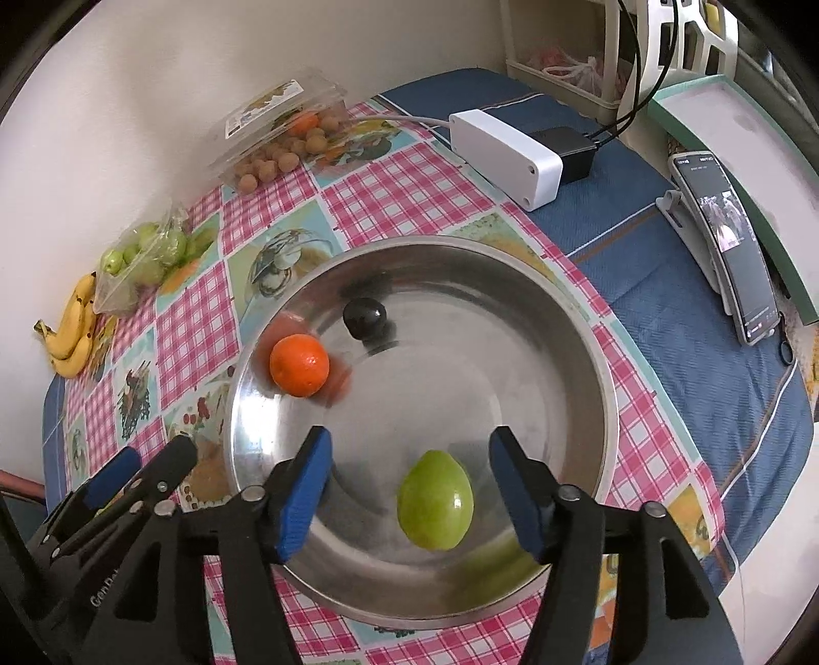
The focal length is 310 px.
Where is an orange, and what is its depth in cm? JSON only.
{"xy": [300, 363], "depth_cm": 18.0}
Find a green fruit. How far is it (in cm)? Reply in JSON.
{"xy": [436, 504], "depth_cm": 13.6}
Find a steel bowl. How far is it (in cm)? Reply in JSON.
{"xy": [481, 345], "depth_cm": 19.1}
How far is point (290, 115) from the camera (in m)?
0.240
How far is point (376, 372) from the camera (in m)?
0.203
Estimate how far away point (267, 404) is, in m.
0.200
